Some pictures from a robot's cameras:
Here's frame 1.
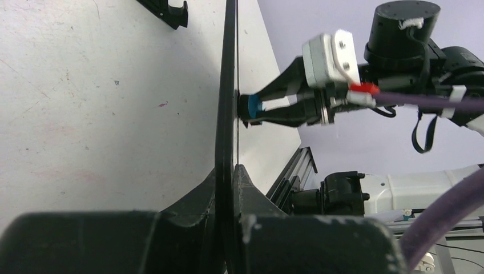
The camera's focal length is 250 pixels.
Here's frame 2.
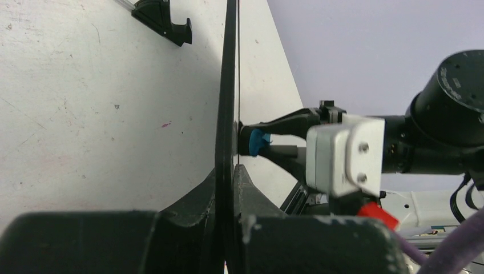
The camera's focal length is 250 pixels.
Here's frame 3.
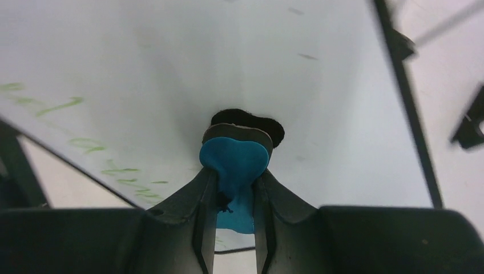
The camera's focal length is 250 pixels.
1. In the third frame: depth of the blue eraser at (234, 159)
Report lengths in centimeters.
11.7 centimetres
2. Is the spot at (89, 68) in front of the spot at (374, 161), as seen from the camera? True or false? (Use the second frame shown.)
false
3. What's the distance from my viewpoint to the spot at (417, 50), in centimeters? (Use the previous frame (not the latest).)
58.2 centimetres
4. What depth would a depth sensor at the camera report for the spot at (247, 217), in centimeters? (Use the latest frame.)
14.2 centimetres
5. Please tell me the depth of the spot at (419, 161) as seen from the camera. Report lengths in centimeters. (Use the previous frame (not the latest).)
21.3 centimetres
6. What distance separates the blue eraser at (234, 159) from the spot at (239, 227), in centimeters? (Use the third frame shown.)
5.4 centimetres
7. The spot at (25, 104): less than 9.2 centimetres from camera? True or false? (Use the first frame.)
false
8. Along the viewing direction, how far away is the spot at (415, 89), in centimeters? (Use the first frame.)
28.2 centimetres
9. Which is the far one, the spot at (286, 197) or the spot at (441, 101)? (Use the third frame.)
the spot at (441, 101)
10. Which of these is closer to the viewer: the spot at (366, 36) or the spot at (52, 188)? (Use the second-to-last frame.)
the spot at (52, 188)
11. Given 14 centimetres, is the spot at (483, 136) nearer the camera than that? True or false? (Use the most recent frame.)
false
